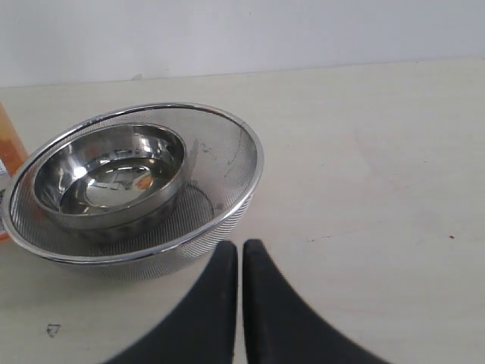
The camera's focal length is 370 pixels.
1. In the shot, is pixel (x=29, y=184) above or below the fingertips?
above
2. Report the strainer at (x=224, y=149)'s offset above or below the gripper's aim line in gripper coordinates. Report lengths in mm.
down: 36
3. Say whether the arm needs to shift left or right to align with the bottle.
left
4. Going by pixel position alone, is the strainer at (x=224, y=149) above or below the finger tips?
above
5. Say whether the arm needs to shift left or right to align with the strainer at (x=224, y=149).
left
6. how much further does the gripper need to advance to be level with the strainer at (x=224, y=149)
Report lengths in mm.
232
